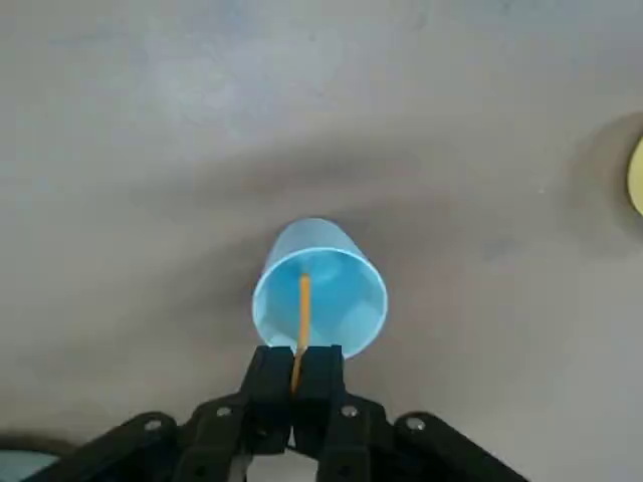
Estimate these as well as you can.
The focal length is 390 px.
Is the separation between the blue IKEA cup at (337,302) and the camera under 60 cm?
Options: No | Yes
Yes
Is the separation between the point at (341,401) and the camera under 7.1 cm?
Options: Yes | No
No
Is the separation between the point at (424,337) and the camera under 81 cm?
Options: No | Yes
Yes
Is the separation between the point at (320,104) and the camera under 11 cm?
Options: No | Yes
No
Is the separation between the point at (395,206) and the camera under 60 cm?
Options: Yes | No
Yes
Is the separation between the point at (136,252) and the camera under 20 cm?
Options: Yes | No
No
